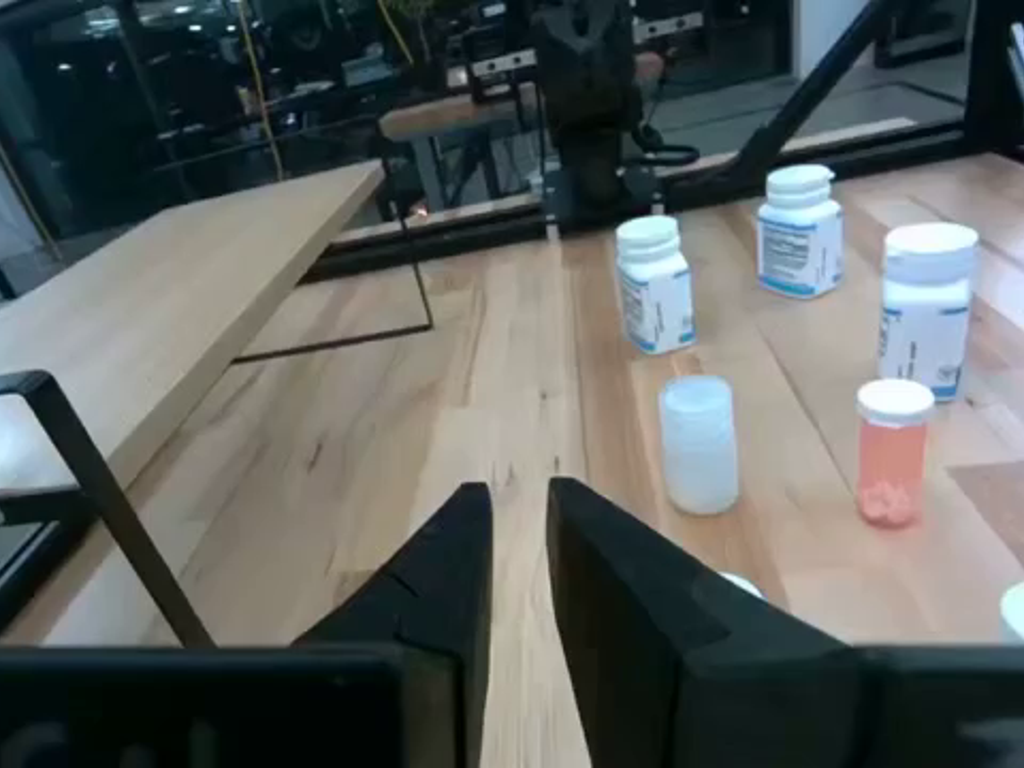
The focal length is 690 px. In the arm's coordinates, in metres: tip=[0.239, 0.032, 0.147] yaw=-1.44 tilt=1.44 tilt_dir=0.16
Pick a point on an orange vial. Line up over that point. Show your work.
Orange vial: at (892, 453)
Where the gripper would land: below the picture
Error right in the picture: about 0.148 m
Error up in the picture: about 0.148 m
Picture right, in the arm's axes = (cos(yaw), sin(yaw)) = (cos(-1.44), sin(-1.44)) = (0.130, -0.991)
Picture up, in the arm's axes = (-sin(yaw), cos(yaw)) = (0.991, 0.130)
Move = error right * picture right + error up * picture up = 0.148 * (0.130, -0.991) + 0.148 * (0.991, 0.130) = (0.166, -0.127) m
Target = tip + move = (0.239, 0.032) + (0.166, -0.127) = (0.405, -0.095) m
Distance to move = sqrt(0.166^2 + (-0.127)^2) = 0.209 m
Lined up to begin with (within 0.02 m)? 0.209 >= 0.02, so no
